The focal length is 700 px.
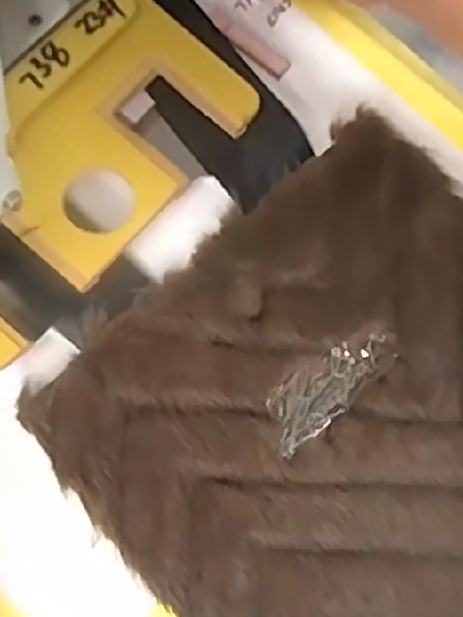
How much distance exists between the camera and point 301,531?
0.305 m

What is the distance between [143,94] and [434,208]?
0.156 meters

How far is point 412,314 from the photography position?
0.331 m

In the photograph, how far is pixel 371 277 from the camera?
33.7 centimetres

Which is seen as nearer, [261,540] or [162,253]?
[261,540]

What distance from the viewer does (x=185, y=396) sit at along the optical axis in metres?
0.319

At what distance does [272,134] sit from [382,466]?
6.78 inches

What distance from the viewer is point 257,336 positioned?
1.087ft

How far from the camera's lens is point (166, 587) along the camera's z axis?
0.299 metres

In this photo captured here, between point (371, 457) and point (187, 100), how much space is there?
195 mm

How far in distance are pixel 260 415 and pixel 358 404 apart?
4.6cm

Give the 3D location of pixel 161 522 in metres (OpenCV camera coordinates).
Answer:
(-0.031, 0.094, 0.304)

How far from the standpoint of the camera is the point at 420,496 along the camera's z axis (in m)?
0.307

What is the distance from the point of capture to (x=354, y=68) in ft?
1.267

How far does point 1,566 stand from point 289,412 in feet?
0.483

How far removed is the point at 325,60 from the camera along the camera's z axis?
15.31 inches

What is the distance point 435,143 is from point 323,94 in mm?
64

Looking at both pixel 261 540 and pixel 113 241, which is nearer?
pixel 261 540

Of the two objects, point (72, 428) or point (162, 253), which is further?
point (162, 253)

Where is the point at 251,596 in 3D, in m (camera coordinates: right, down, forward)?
(0.008, 0.126, 0.295)

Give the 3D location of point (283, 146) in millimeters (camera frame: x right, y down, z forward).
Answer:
(27, -78, 363)
